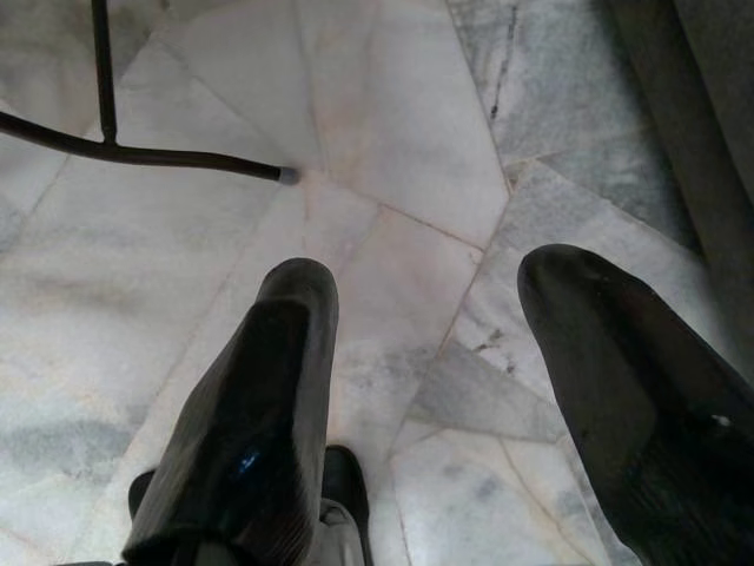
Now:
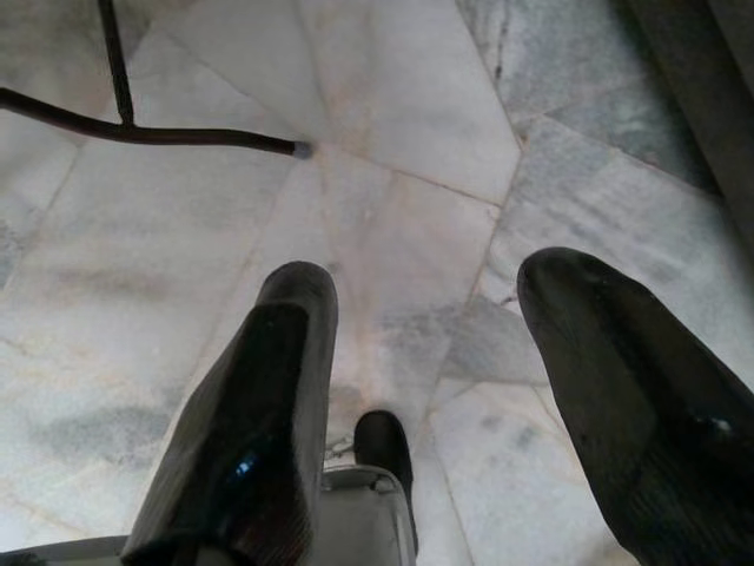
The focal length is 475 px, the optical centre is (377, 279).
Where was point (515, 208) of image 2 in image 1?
[498, 253]
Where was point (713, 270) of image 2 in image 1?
hidden
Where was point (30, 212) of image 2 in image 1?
[12, 215]
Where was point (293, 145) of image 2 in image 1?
[279, 171]
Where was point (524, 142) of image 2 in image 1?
[514, 185]
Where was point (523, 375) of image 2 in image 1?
[490, 426]
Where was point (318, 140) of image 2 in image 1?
[306, 167]
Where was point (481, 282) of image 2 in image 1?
[456, 326]
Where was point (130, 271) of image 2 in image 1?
[106, 284]
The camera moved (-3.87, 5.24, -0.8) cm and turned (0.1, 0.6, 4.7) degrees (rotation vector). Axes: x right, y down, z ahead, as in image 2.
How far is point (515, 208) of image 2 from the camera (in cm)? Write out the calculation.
Same point in image 1: (498, 253)
Lens distortion: small
With the camera's turn undone = (498, 253) rotated by (-0.1, -0.6, -4.7) degrees = (490, 244)
Parallax in y = 244 - 208 = 36 px
Pixels from centre = 244 - 279 = -35 px
Depth = (focal length * move down - pixels from centre * move ahead) / parallax = (475 * 5.24 - (-35) * (-0.8)) / 36 = (2489 - 28) / 36 = 2461 / 36 = 68.4 cm
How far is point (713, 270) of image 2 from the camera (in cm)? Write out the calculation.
Same point in image 1: hidden, so can't triangulate
Estimated depth ≈ 66.0 cm
